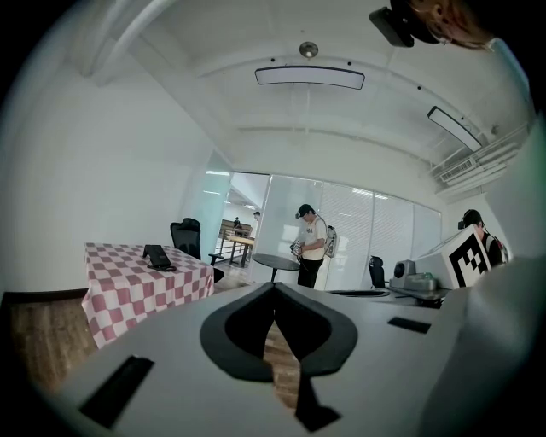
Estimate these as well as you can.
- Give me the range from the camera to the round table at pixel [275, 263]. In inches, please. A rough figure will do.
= 72
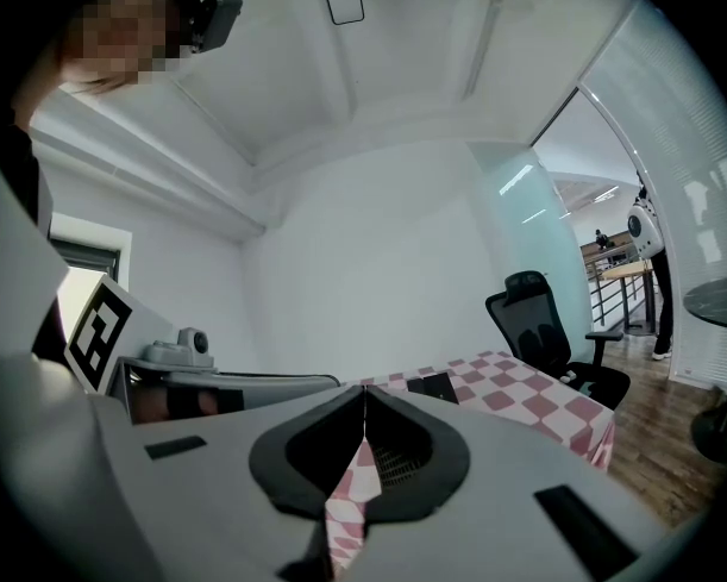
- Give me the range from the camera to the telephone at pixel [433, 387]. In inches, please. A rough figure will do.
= 17
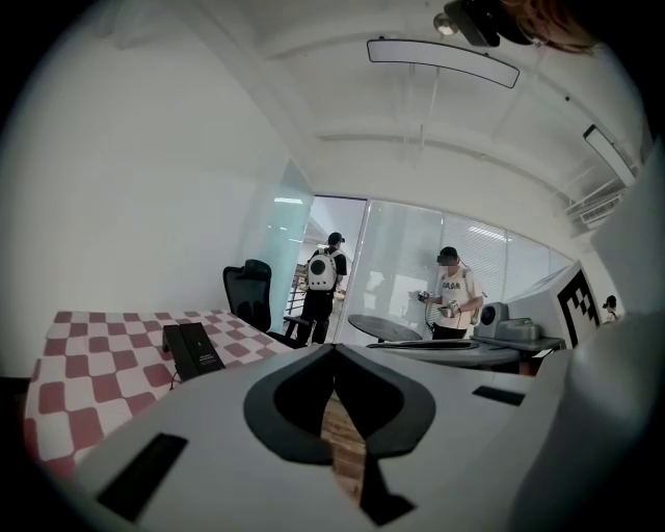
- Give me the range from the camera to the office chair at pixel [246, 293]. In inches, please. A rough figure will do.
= 47
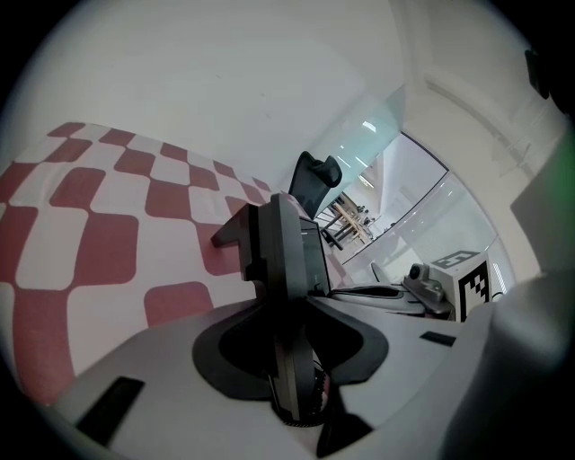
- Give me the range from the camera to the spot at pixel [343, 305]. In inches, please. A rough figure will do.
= 3
